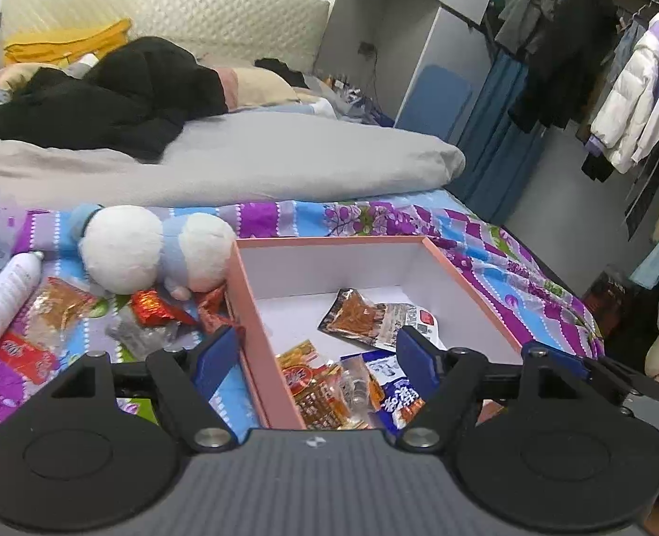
Question: camera to the spot at pixel x=402, y=38 distance pls
Measure in cm. Answer in JSON.
Answer: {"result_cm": 180.2}

Question: Report the point-to-point distance between the spot at pixel x=402, y=38 and the spot at pixel x=478, y=75. Measure in cm. Answer in JSON.
Answer: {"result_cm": 66.6}

Question: need distance the spot at pixel x=610, y=183 to the spot at pixel x=342, y=308
Measure in cm. Answer in JSON.
Answer: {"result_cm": 215.8}

Question: Give the depth of the spot at pixel x=342, y=308 relative to the camera. Measure in cm. Answer in JSON.
Answer: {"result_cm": 55.9}

